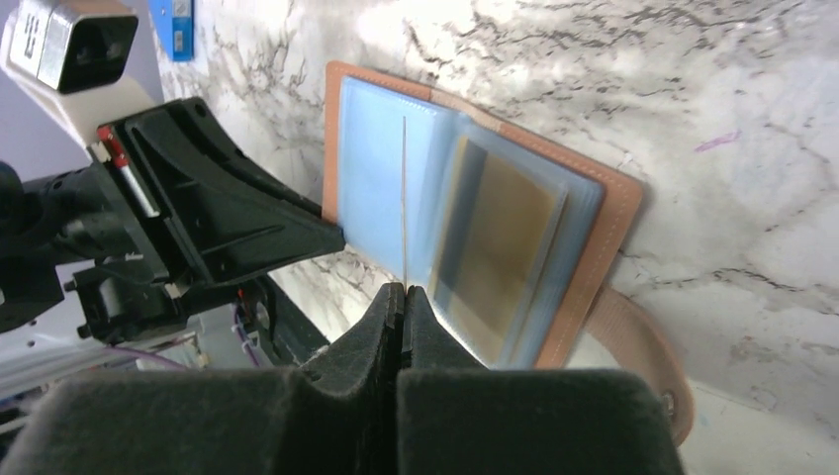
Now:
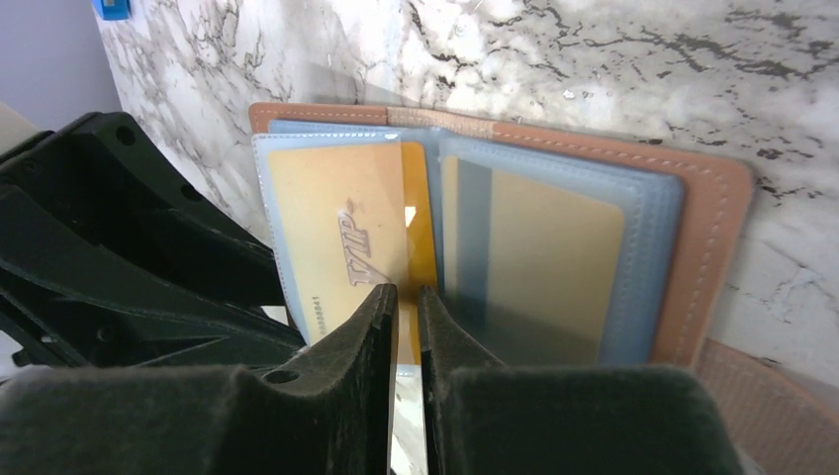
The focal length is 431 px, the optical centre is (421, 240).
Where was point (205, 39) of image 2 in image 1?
[258, 69]
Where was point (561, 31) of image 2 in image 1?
[497, 35]
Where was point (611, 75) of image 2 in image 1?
[524, 57]
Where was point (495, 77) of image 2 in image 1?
[462, 68]
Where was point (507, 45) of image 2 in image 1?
[468, 47]
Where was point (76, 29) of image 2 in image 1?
[140, 74]
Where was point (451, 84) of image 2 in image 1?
[436, 77]
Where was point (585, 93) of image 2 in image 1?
[511, 70]
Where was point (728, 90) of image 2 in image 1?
[580, 57]
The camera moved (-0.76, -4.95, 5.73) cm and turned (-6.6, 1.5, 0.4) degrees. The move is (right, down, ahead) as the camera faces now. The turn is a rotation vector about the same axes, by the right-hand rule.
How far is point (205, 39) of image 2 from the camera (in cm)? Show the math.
In image 1: (258, 69)
Lens distortion: small
Corrected for the turn = (258, 69) rotated by (6.6, -1.5, -0.4) degrees = (234, 8)
Parallax in y = 8 − 39 = -31 px
Pixels from centre = 8 − 240 = -232 px
Depth = (focal length × move down − pixels from centre × move ahead) ÷ parallax = (431 × (-4.95) − (-232) × 5.73) ÷ (-31) = (-2133.45 − (-1329.36)) ÷ (-31) = -804.09 ÷ (-31) = 25.9 cm
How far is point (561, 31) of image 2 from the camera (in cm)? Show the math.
In image 1: (497, 35)
Lens distortion: small
Corrected for the turn = (497, 35) rotated by (6.6, -1.5, -0.4) degrees = (488, -29)
Parallax in x = 488 − 561 = -73 px
Pixels from centre = 488 − 421 = 67 px
Depth = (focal length × move right − pixels from centre × move ahead) ÷ parallax = (431 × (-0.76) − 67 × 5.73) ÷ (-73) = (-327.56 − 383.91) ÷ (-73) = -711.47 ÷ (-73) = 9.7 cm
